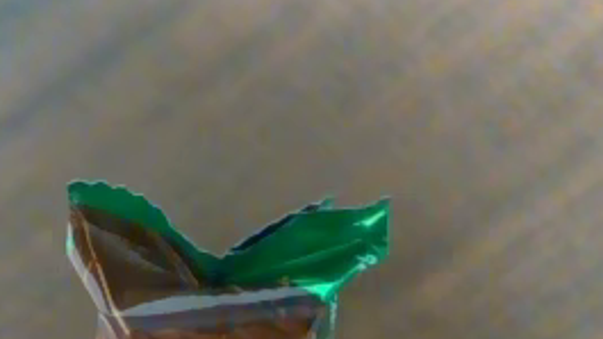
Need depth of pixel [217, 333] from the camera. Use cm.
7.4 cm.

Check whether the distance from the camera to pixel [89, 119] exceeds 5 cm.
Yes.

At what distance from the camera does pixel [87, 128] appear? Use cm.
12.3 cm.

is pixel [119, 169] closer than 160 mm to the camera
Yes.

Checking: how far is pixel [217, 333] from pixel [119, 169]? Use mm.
54 mm.

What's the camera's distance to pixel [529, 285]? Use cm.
11.3 cm.

